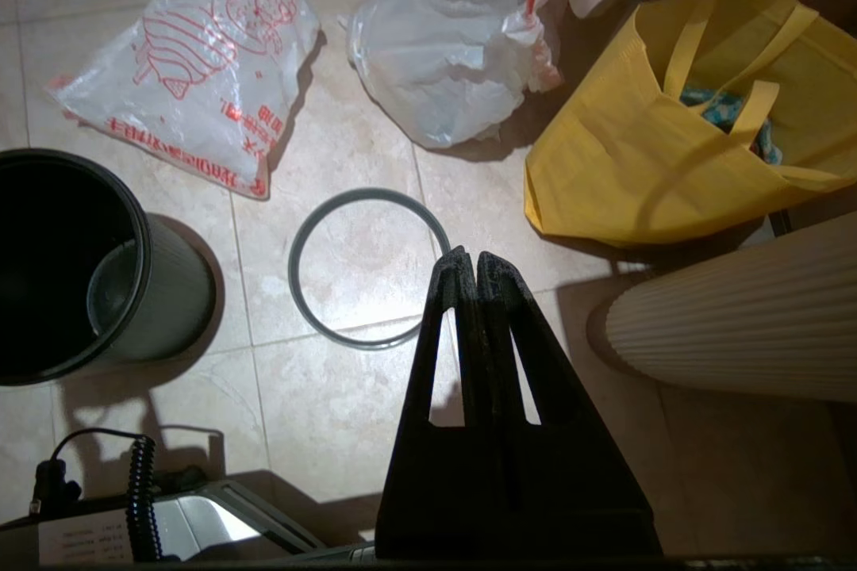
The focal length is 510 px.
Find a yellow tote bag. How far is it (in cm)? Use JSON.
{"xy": [704, 128], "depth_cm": 48.2}
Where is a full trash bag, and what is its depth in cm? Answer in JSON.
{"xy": [442, 63], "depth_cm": 68.5}
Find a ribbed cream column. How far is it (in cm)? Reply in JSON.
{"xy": [783, 317], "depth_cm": 40.7}
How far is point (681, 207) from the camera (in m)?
0.59
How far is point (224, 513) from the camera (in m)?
0.52
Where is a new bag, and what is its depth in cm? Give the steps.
Location: (188, 88)
Endpoints: (107, 45), (293, 104)
Size in the image = sqrt((293 - 107)^2 + (104 - 45)^2) = 195 px
True size ≈ 28.1 cm
Depth = focal length * true size / size in the image = 510 * 28.1 / 195 = 73.5 cm
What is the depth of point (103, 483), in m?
0.75
